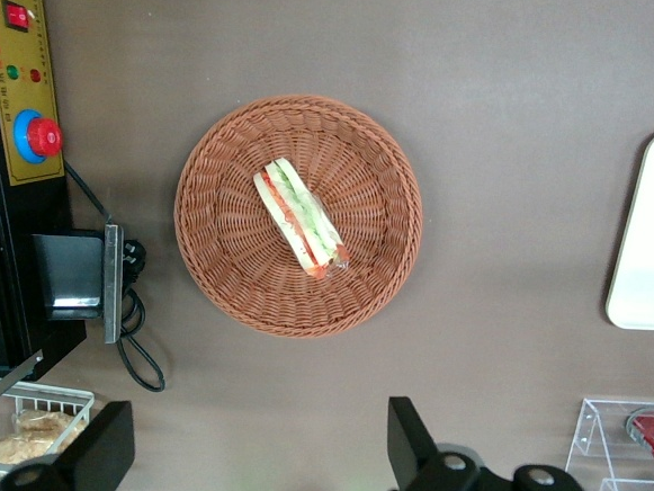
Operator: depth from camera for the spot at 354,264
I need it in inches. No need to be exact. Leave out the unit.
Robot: 23
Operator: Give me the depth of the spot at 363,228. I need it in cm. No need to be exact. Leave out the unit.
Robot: 56
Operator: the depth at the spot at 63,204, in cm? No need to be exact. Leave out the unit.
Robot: 56
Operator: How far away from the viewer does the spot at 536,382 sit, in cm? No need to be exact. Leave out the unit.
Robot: 63
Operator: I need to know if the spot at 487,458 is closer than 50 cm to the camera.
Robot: no
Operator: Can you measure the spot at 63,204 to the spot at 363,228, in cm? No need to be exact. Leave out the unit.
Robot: 39
